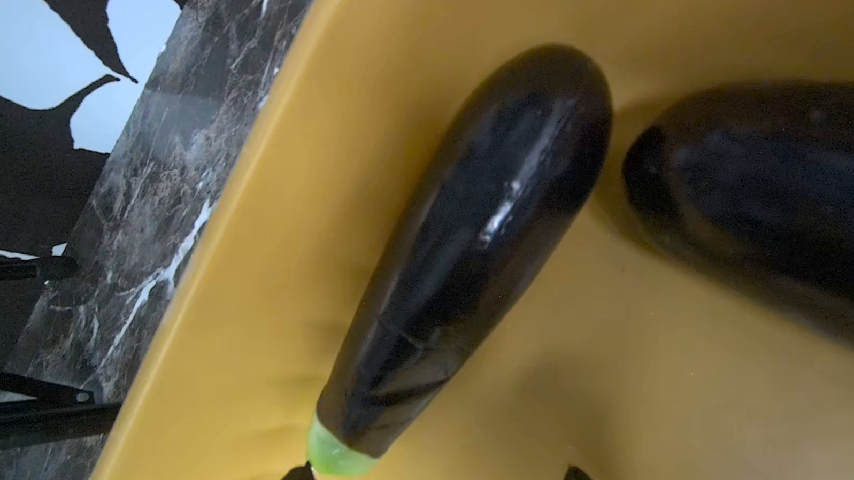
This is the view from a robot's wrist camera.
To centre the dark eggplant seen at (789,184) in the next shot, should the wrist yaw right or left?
Right
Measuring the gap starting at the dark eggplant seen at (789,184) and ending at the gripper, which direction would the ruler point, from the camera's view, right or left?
Left
